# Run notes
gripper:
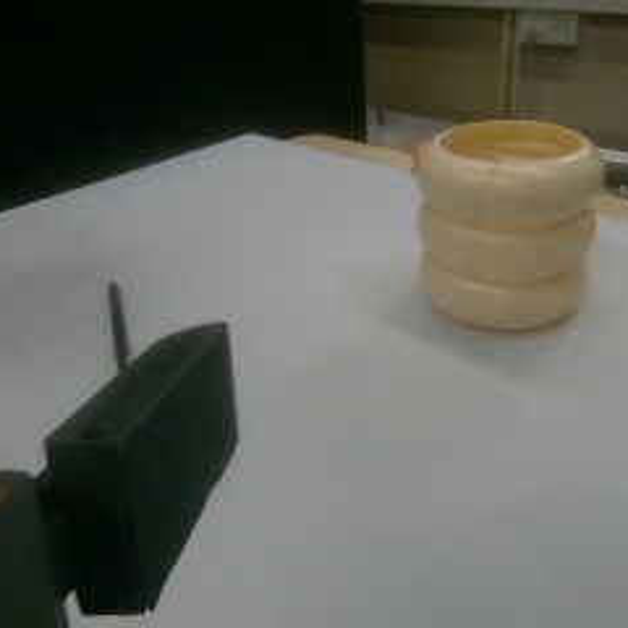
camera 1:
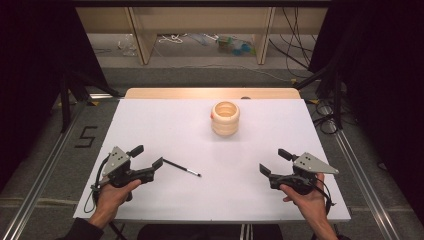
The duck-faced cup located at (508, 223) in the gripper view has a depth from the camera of 0.292 metres.
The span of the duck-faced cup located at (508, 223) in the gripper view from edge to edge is 0.098 metres.
